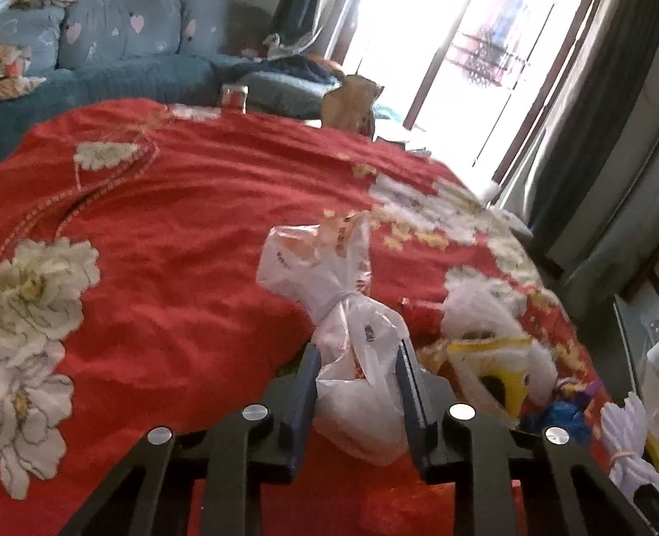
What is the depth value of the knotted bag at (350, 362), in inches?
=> 4.4
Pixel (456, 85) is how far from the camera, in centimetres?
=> 192.2
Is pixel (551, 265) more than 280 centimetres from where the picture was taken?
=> No.
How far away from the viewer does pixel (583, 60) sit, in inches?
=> 41.7
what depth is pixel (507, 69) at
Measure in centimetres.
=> 164.9
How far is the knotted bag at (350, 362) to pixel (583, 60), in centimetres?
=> 207.9
